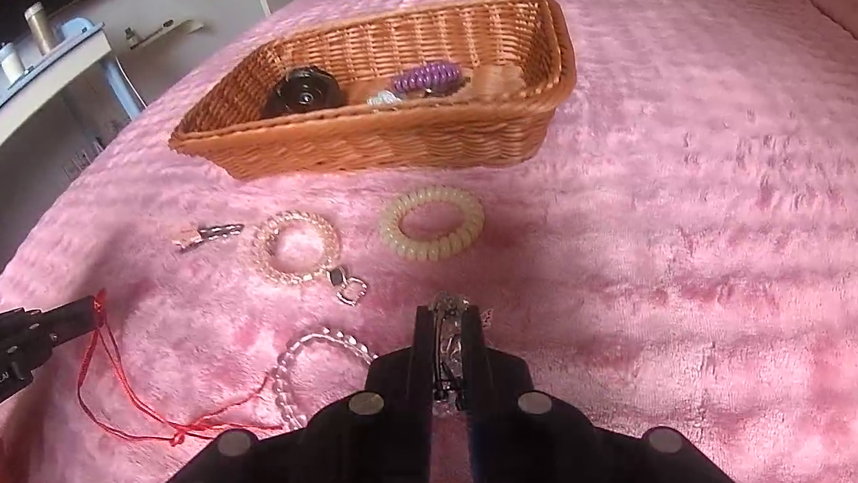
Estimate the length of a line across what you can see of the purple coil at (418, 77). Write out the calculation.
Physical size ≈ 5.1 cm
Edges: (393, 78), (461, 77)
Size in pixels = √((461 - 393)² + (78 - 77)²) = 68 px
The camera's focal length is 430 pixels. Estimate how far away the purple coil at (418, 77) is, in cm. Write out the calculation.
Depth = focal length · physical size / size in pixels = 430 · 5.1 / 68 = 32.2 cm
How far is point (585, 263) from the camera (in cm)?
19.3
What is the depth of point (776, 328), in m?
0.14
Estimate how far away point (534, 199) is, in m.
0.23
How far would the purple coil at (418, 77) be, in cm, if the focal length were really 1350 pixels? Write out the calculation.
Depth = focal length · physical size / size in pixels = 1350 · 5.1 / 68 = 101.2 cm
